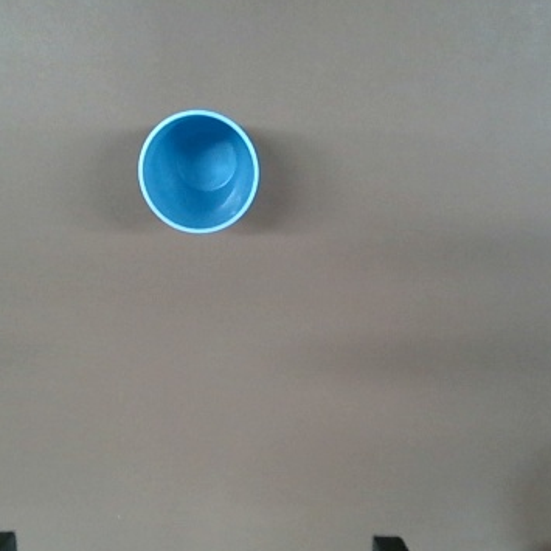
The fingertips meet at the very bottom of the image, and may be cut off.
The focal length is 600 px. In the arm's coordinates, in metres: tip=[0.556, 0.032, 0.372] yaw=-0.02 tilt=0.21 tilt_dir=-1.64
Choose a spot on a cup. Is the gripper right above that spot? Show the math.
Cup: at (199, 166)
Going straight down, the gripper lands at: (226, 262)
Error right in the picture ≈ -0.021 m
Error up in the picture ≈ 0.081 m
Picture right, in the arm's axes = (cos(yaw), sin(yaw)) = (cos(-0.02), sin(-0.02)) = (1.000, -0.020)
Picture up, in the arm's axes = (-sin(yaw), cos(yaw)) = (0.020, 1.000)
Move = error right × picture right + error up × picture up = -0.021 × (1.000, -0.020) + 0.081 × (0.020, 1.000) = (-0.019, 0.081) m
New position = tip + move = (0.556, 0.032) + (-0.019, 0.081) = (0.537, 0.113) m
Distance to move = √((-0.019)² + 0.081²) = 0.083 m
Lined up (within 0.02 m)? 0.083 ≥ 0.02, so no
